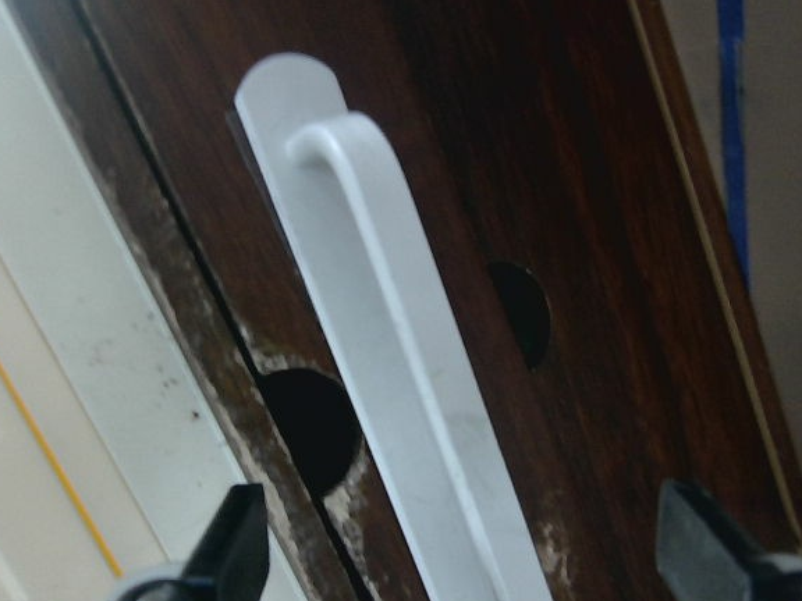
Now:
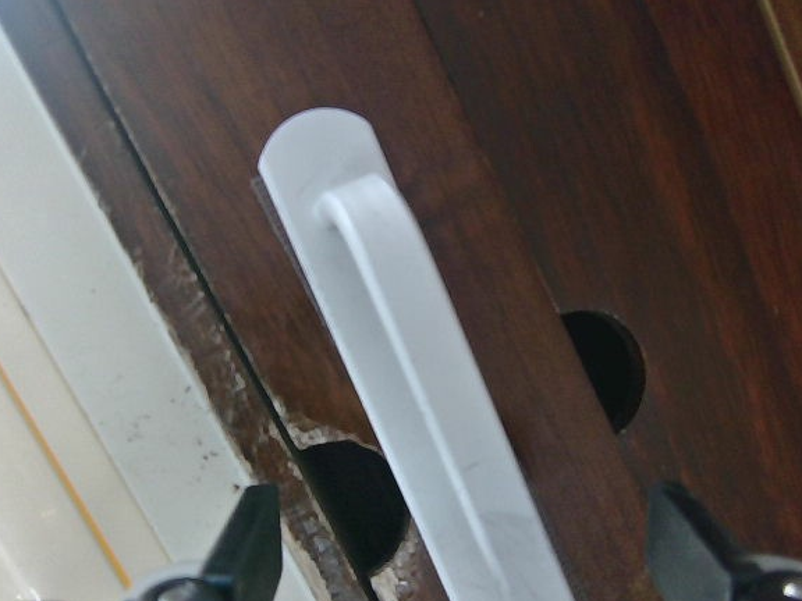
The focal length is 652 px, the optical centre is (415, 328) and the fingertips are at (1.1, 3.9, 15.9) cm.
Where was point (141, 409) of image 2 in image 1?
[102, 334]
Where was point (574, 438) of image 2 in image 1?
[498, 374]
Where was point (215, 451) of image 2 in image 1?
[175, 378]
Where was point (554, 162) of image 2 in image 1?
[481, 131]
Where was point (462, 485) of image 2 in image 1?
[429, 389]
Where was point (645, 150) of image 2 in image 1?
[551, 131]
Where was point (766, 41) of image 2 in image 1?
[639, 52]
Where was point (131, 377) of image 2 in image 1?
[93, 301]
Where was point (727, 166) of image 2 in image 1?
[611, 151]
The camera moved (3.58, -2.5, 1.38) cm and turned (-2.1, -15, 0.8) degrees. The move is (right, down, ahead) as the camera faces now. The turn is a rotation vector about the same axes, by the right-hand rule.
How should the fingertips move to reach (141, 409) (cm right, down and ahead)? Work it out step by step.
Match in image 1: (102, 334)
Lens distortion: small
With the camera's turn undone = (102, 334) rotated by (2.1, 15, -0.8) degrees = (292, 313)
Parallax in x = 292 - 141 = 151 px
Pixels from centre = 292 - 415 = -123 px
Depth = (focal length × move right - pixels from centre × move ahead) / parallax = (652 × 3.58 - (-123) × 1.38) / 151 = (2334.16 - (-169.74)) / 151 = 2503.9 / 151 = 16.6 cm
Right of the camera = (x - centre x) × depth / focal length = (141 - 415) × 16.6 / 652 = -7.0 cm
Down from the camera = (y - centre y) × depth / focal length = (409 - 328) × 16.6 / 652 = 2.1 cm
From the fingertips = (right, down, depth) - fingertips = (-7.0, 2.1, 16.6) - (1.1, 3.9, 15.9) = (-8.1, -1.8, 0.7) cm
Between the fingers? no
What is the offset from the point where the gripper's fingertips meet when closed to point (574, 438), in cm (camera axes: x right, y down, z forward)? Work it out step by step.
Match in image 1: (498, 374)
Lens distortion: small
With the camera's turn undone = (498, 374) rotated by (2.1, 15, -0.8) degrees = (682, 350)
Parallax in x = 682 - 574 = 108 px
Pixels from centre = 682 - 415 = 267 px
Depth = (focal length × move right - pixels from centre × move ahead) / parallax = (652 × 3.58 - 267 × 1.38) / 108 = (2334.16 - 368.46) / 108 = 1965.7 / 108 = 18.2 cm
Right of the camera = (x - centre x) × depth / focal length = (574 - 415) × 18.2 / 652 = 4.4 cm
Down from the camera = (y - centre y) × depth / focal length = (438 - 328) × 18.2 / 652 = 3.1 cm
From the fingertips = (right, down, depth) - fingertips = (4.4, 3.1, 18.2) - (1.1, 3.9, 15.9) = (3.3, -0.8, 2.3) cm
Between the fingers? no
